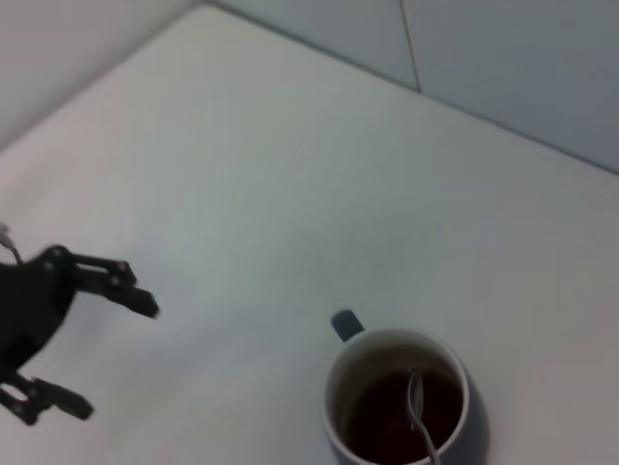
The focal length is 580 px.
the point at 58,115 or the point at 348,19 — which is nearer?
the point at 348,19

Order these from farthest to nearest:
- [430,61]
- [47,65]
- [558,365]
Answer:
[47,65] > [430,61] > [558,365]

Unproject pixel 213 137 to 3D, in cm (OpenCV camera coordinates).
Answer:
(-11.1, -10.4, 63.3)

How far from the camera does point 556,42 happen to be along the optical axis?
1.314 ft

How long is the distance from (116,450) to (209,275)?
15.5 cm

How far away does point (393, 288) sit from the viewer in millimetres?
452

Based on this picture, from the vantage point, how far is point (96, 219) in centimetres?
60.6

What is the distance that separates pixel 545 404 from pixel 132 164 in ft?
1.568

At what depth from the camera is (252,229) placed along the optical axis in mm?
533

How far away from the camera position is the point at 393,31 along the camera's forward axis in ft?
1.770

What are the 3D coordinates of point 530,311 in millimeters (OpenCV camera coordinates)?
(149, 54, 409)

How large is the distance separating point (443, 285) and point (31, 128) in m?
0.589

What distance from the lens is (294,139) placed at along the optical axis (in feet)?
1.940

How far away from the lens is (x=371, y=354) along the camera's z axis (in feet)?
1.129

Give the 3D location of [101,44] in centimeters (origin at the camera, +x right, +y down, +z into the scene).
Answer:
(-28.3, -25.0, 77.8)

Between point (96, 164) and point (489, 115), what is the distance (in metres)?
0.428

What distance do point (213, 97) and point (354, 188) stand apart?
24.4 centimetres

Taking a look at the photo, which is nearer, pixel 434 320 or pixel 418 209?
pixel 434 320

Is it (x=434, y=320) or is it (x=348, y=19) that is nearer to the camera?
(x=434, y=320)

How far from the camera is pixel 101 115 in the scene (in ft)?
2.380

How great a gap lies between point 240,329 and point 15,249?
0.288 m

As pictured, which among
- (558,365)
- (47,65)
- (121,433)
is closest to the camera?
(558,365)

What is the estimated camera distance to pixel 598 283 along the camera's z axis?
1.335 feet
